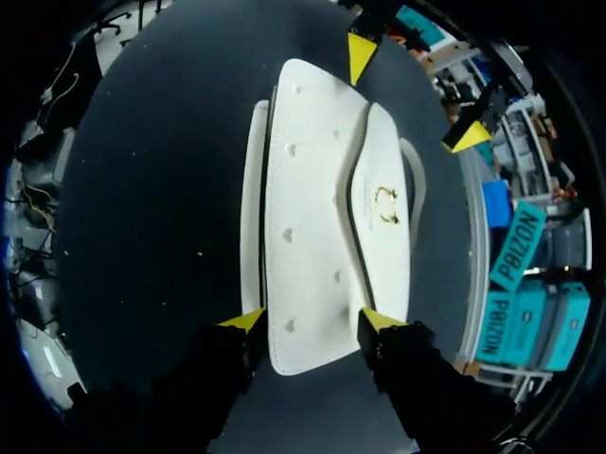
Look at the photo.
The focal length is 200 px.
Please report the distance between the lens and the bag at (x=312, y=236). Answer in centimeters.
10.5 centimeters.
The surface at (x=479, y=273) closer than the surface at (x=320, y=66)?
No.
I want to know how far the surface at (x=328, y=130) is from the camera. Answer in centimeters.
11.6 centimeters.
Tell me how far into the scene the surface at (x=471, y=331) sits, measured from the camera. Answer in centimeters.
61.9 centimeters.
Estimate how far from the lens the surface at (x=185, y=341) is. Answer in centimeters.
10.6 centimeters.
